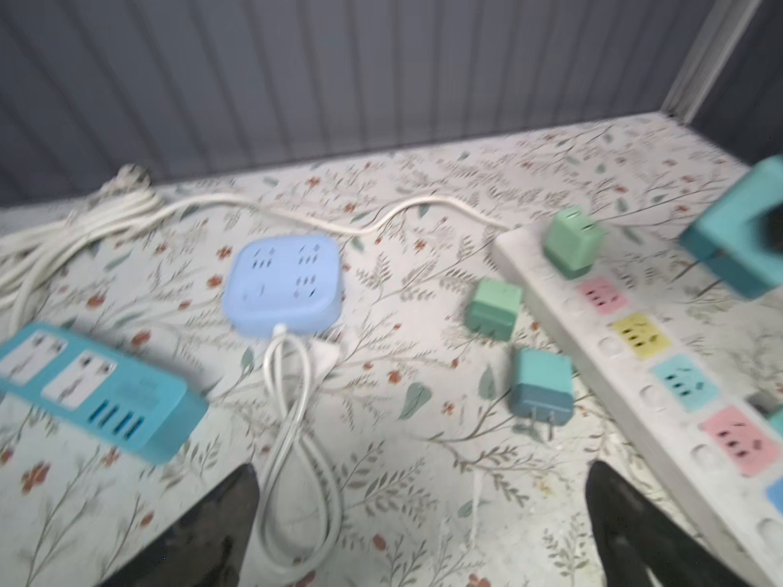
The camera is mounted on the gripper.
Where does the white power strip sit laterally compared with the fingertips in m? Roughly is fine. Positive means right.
0.17

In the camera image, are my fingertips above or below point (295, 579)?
above

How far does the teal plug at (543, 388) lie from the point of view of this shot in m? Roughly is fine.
0.24

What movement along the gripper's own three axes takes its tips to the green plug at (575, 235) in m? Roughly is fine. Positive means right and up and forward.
(0.13, 0.01, 0.20)

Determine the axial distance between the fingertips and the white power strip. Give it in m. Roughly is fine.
0.11

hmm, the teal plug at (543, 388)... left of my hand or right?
right

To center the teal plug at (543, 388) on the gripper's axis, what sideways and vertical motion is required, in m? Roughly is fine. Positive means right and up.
(0.09, -0.08)

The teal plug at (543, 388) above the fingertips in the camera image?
yes

